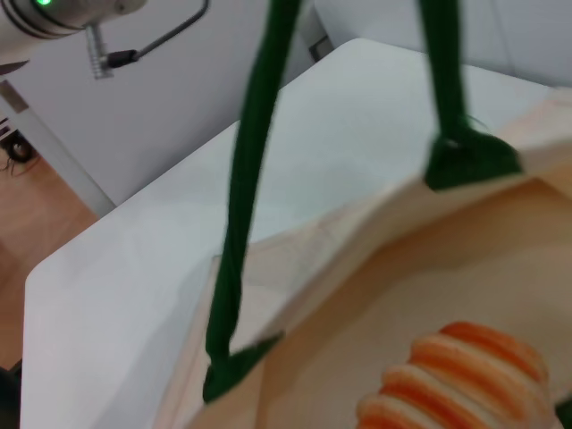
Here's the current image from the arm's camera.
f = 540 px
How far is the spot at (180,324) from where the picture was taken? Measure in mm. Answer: 489 mm
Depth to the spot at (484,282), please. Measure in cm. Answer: 35.3 cm
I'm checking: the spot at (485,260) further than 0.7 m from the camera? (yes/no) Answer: no
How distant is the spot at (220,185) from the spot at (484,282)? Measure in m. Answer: 0.370 m
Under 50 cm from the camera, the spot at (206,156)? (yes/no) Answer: no
